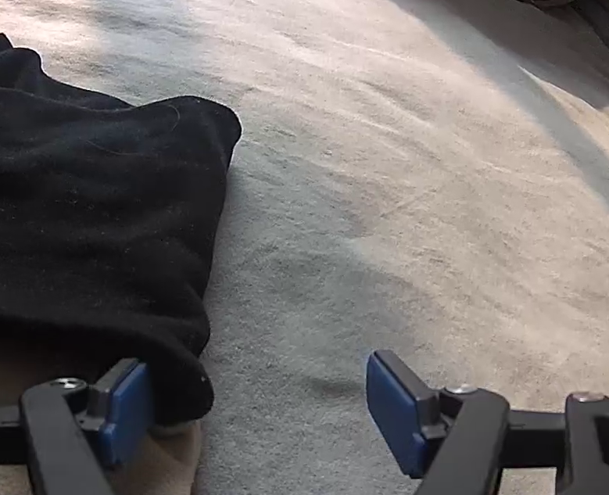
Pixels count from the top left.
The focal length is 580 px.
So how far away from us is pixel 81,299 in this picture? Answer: 16.1cm.
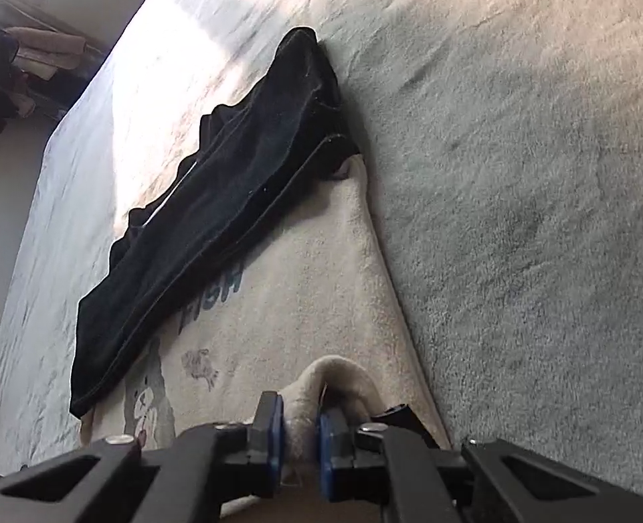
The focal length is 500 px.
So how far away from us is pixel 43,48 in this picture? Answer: 218.9cm.
